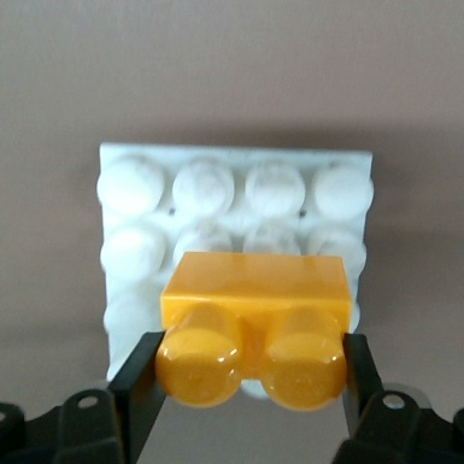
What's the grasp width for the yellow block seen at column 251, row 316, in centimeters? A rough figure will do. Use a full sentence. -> The yellow block seen at column 251, row 316 is approximately 5 centimeters in width.
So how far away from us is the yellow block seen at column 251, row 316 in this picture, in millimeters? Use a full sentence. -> The range from the camera to the yellow block seen at column 251, row 316 is 152 millimeters.
